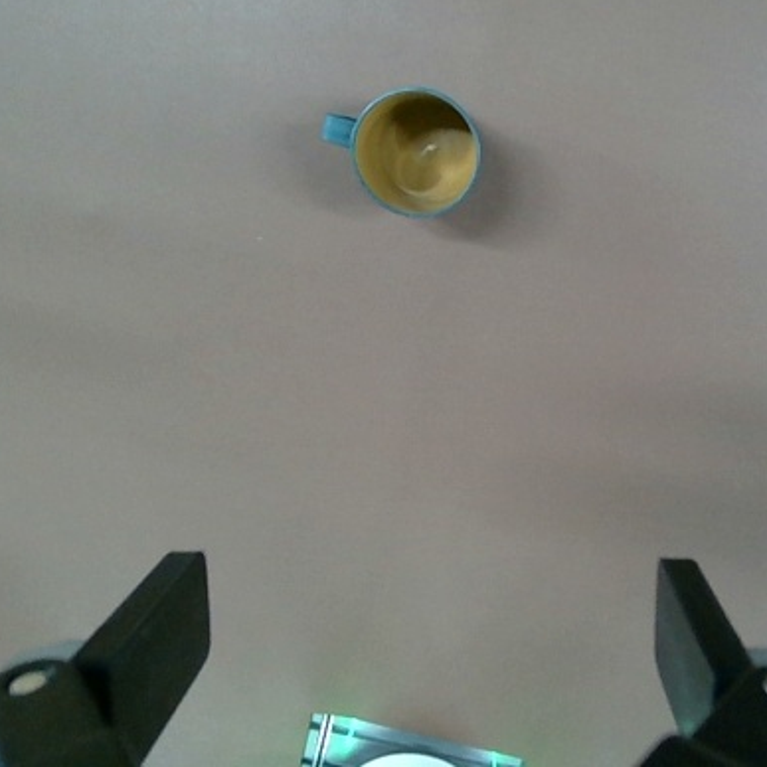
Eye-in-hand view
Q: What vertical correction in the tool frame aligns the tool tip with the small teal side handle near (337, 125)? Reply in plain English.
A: That's 0.131 m up, gripper frame.
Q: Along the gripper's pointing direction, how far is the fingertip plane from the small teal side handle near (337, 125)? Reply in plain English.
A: That'd be 0.354 m.
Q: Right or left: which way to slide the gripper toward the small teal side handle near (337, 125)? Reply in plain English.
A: The small teal side handle near (337, 125)? left.
